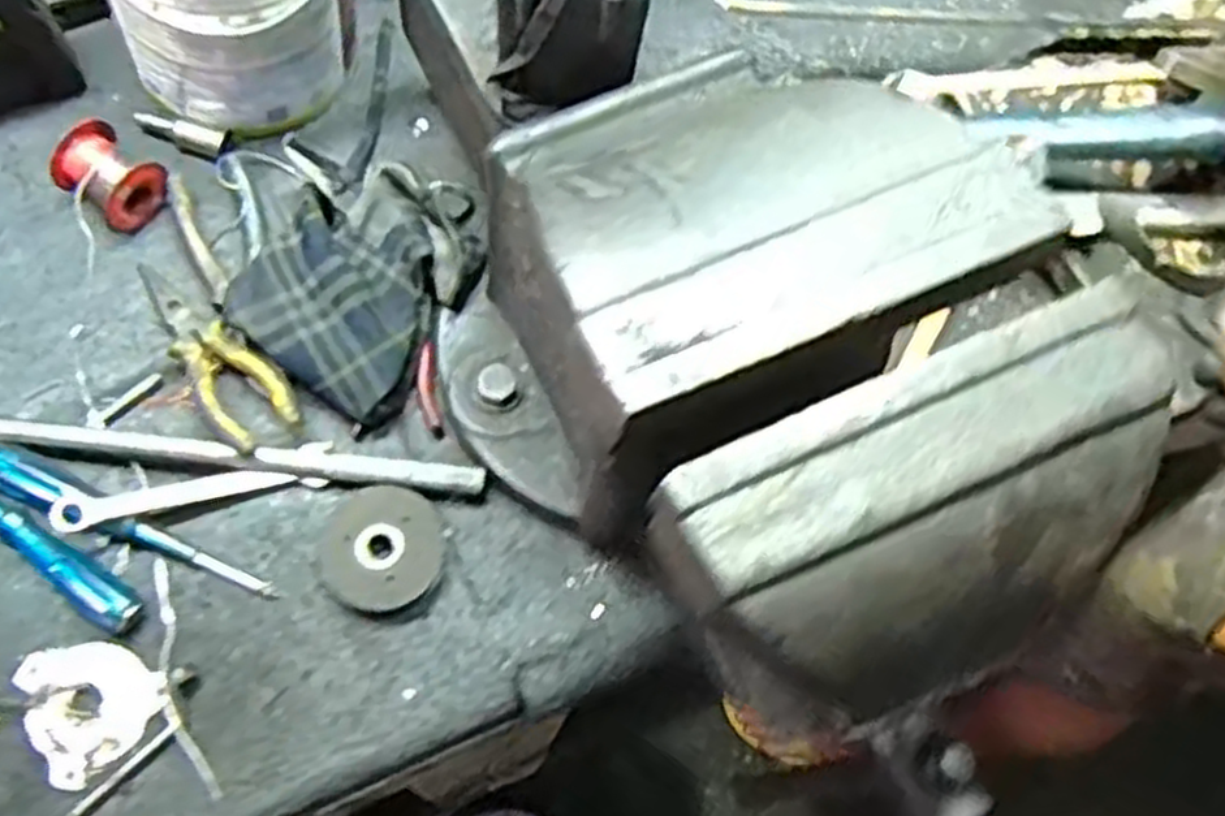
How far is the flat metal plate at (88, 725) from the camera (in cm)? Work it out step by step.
Opposite edges: (12, 684), (164, 684)
Real span across the line of sight ≈ 9.1 cm
Apparent span = 164 − 12 = 152 px
Focal length ≈ 1010 px
Distance from the camera = focal length × real span ÷ apparent span = 1010 × 9.1 ÷ 152 = 60.5 cm
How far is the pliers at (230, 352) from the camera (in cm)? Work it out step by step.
Opposite edges: (141, 280), (301, 416)
Real span across the line of sight ≈ 13.4 cm
Apparent span = √((301 − 141)² + (416 − 280)²) = 210 px
Distance from the camera = focal length × real span ÷ apparent span = 1010 × 13.4 ÷ 210 = 64.4 cm
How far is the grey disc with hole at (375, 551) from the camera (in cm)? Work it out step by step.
Opposite edges: (382, 485), (382, 617)
Real span across the line of sight ≈ 8.0 cm
Apparent span = 617 − 485 = 132 px
Distance from the camera = focal length × real span ÷ apparent span = 1010 × 8.0 ÷ 132 = 61.2 cm
